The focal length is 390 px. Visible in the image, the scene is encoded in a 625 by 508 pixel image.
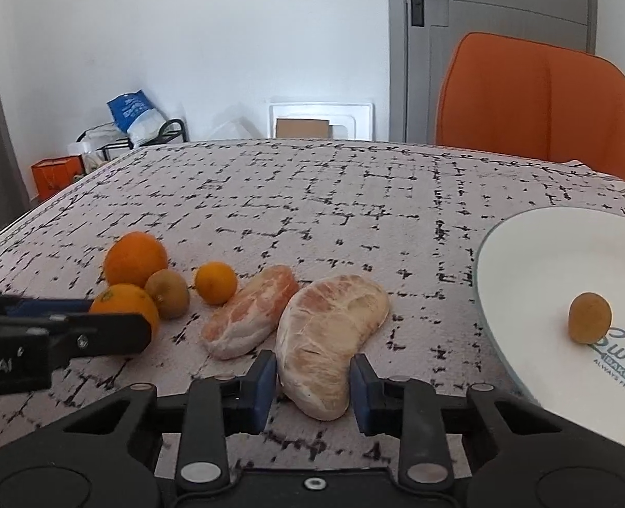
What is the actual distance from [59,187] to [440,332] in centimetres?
253.4

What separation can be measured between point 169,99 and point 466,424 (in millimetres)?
2023

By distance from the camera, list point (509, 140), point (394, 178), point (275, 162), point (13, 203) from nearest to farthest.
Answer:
point (394, 178) → point (275, 162) → point (509, 140) → point (13, 203)

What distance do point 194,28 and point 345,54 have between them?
73.1 cm

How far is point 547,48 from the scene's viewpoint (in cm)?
57.4

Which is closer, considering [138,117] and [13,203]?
[138,117]

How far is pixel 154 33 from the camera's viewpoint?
5.169 feet

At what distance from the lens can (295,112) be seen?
1635 mm

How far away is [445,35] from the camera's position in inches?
51.35

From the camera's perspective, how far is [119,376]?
17.2cm

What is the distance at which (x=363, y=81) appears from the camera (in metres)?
1.515

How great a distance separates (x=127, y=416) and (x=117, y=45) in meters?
2.180

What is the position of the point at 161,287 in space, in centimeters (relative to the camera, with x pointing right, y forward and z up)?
(-8.2, 19.8, -1.8)

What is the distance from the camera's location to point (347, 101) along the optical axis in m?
1.581

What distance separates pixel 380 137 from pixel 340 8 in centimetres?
59.5

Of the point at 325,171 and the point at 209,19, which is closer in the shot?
the point at 325,171

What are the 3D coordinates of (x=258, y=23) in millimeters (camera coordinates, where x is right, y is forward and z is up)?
(-236, 1472, 1014)

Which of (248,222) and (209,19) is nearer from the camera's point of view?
(248,222)

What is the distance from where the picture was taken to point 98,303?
0.160 metres

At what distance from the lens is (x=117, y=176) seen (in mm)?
423

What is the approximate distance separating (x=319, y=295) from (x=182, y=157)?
1.154 feet

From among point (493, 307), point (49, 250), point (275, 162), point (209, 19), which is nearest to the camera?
point (493, 307)

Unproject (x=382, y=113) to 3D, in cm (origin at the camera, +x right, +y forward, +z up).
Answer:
(30.0, 156.9, 60.7)
